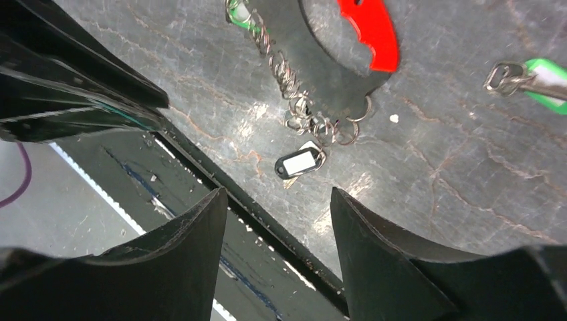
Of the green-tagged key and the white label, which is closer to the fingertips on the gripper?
the white label

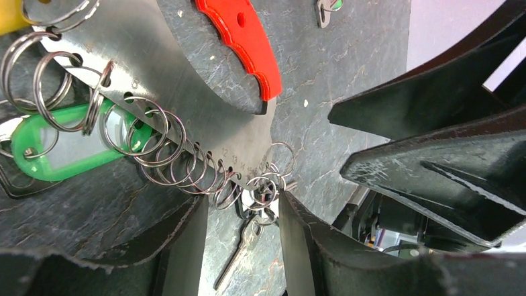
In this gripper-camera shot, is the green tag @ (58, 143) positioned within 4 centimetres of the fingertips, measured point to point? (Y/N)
N

